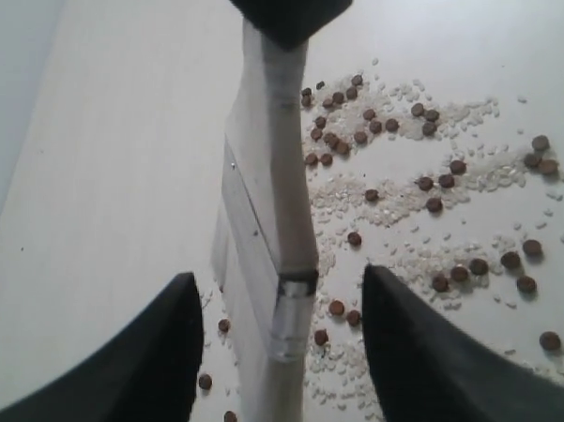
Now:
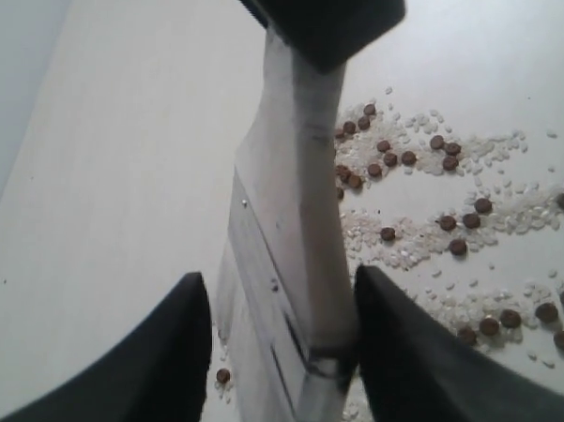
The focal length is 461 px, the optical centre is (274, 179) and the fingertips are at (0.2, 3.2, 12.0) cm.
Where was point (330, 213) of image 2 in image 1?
[295, 167]
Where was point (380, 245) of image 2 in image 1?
[365, 205]
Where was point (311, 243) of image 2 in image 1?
[282, 192]
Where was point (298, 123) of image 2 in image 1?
[269, 94]
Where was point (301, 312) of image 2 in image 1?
[273, 248]
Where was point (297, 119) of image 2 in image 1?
[268, 91]
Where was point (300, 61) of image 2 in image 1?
[268, 42]
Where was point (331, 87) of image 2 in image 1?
[295, 63]
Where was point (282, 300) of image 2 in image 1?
[260, 241]
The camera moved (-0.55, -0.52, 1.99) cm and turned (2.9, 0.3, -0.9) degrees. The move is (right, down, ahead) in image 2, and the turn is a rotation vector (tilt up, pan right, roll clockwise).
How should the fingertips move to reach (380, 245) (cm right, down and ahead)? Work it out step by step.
Same point in image 1: (365, 205)
Lens distortion: small
Corrected for the turn = (365, 205) rotated by (-2.9, -0.3, 0.9) degrees = (362, 230)
Parallax in x = 362 - 380 = -18 px
Pixels from centre = 362 - 274 = 88 px
Depth = (focal length · move right - pixels from centre · move ahead) / parallax = (461 · (-0.55) - 88 · 1.99) / (-18) = (-253.55 - 175.12) / (-18) = -428.67 / (-18) = 23.8 cm
Right of the camera = (x - centre x) · depth / focal length = (380 - 274) · 23.8 / 461 = 5.5 cm
Down from the camera = (y - centre y) · depth / focal length = (245 - 179) · 23.8 / 461 = 3.4 cm
From the fingertips = (right, down, depth) - fingertips = (5.5, 3.4, 23.8) - (0.2, 3.2, 12.0) = (5.3, 0.2, 11.8) cm
Between the fingers? no
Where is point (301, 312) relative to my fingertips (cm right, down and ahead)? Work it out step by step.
Same point in image 1: (273, 248)
Lens distortion: small
Corrected for the turn = (273, 248) rotated by (-2.9, -0.3, 0.9) degrees = (269, 272)
Parallax in y = 272 - 312 = -40 px
Pixels from centre = 272 - 179 = 93 px
Depth = (focal length · move down - pixels from centre · move ahead) / parallax = (461 · (-0.52) - 93 · 1.99) / (-40) = (-239.72 - 185.07) / (-40) = -424.79 / (-40) = 10.6 cm
Right of the camera = (x - centre x) · depth / focal length = (301 - 274) · 10.6 / 461 = 0.6 cm
Down from the camera = (y - centre y) · depth / focal length = (312 - 179) · 10.6 / 461 = 3.1 cm
From the fingertips = (right, down, depth) - fingertips = (0.6, 3.1, 10.6) - (0.2, 3.2, 12.0) = (0.4, -0.1, -1.4) cm
Between the fingers? yes
